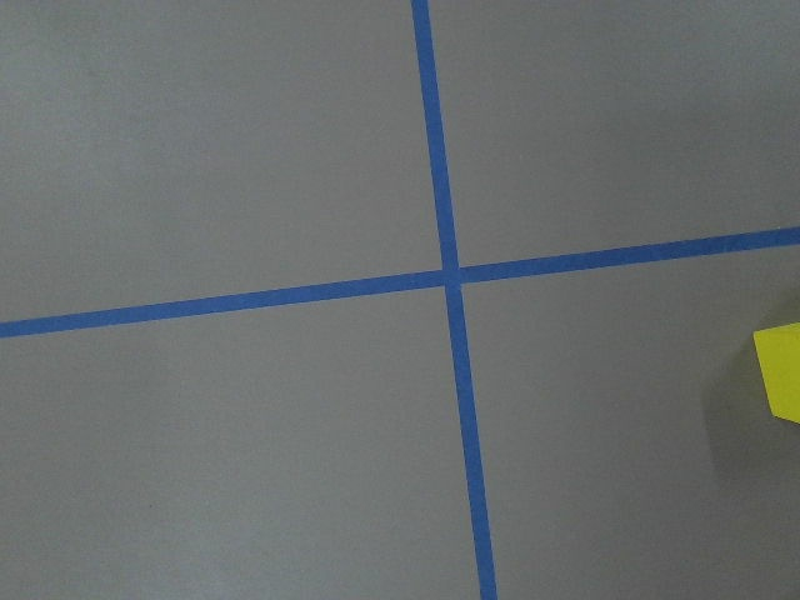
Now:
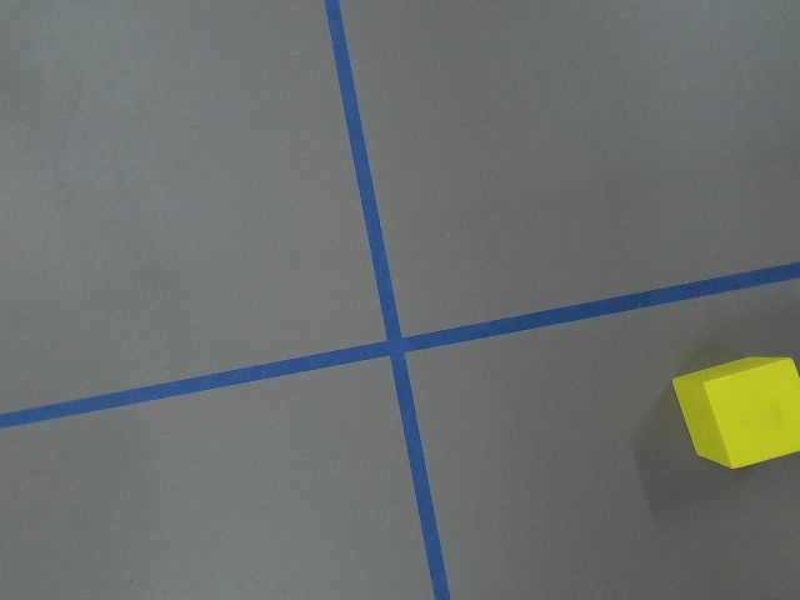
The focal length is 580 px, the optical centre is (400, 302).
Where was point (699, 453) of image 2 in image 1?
[775, 414]
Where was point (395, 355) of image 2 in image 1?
[450, 286]
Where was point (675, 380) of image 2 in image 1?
[757, 334]
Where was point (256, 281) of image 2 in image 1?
[302, 195]
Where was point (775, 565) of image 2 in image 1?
out of view
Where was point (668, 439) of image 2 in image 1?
[742, 396]
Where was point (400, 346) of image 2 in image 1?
[456, 277]
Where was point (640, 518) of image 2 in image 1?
[703, 477]
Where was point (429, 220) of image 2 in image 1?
[499, 139]
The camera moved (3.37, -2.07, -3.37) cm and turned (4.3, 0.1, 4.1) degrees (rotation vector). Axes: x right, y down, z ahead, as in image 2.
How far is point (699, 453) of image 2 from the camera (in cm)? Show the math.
Match in image 1: (775, 414)
Lens distortion: small
With the camera's turn undone = (775, 414) rotated by (-4.3, -0.1, -4.1) degrees = (788, 432)
Parallax in x = 788 − 699 = 89 px
Pixels from centre = 788 − 400 = 388 px
Depth = (focal length × move right − pixels from centre × move ahead) ÷ parallax = (580 × 3.37 − 388 × (-3.37)) ÷ 89 = (1954.6 − (-1307.56)) ÷ 89 = 3262.16 ÷ 89 = 36.7 cm
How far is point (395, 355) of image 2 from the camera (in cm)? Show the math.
Match in image 1: (450, 286)
Lens distortion: small
With the camera's turn undone = (450, 286) rotated by (-4.3, -0.1, -4.1) degrees = (449, 326)
Parallax in x = 449 − 395 = 54 px
Pixels from centre = 449 − 400 = 49 px
Depth = (focal length × move right − pixels from centre × move ahead) ÷ parallax = (580 × 3.37 − 49 × (-3.37)) ÷ 54 = (1954.6 − (-165.13)) ÷ 54 = 2119.73 ÷ 54 = 39.3 cm
